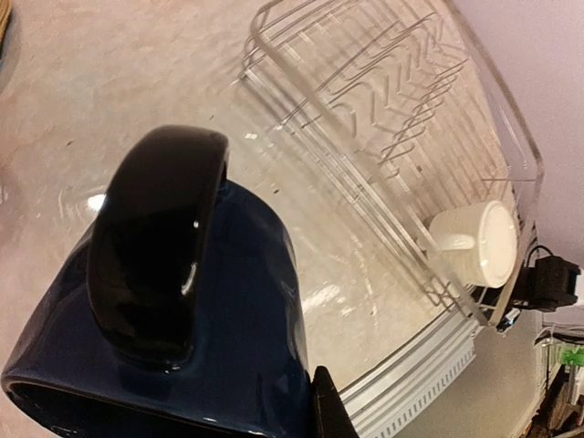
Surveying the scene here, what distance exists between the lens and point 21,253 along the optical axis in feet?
0.679

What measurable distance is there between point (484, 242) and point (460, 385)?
300 mm

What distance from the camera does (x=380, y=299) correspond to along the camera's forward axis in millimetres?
370

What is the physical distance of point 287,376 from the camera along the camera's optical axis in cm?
7.4

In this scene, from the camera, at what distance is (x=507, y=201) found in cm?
53.8

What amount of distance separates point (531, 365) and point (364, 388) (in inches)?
23.02

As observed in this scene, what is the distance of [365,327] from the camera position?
14.08 inches

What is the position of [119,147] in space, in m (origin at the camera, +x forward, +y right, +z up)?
(0.252, -0.154, 0.064)

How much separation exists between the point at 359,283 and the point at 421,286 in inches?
4.28

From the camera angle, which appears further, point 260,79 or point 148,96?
point 260,79

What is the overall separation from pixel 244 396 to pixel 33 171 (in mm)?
276

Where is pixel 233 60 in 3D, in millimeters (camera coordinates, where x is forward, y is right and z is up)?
(304, -62, 165)

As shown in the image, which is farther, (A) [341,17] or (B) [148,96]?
(A) [341,17]

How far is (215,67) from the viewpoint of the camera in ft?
0.972

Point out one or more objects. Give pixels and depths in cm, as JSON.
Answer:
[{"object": "navy mug", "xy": [210, 328], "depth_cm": 6.8}]

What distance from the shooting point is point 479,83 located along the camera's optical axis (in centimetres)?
52.6

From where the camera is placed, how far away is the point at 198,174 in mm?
62

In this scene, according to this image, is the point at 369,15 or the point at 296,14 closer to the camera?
the point at 296,14
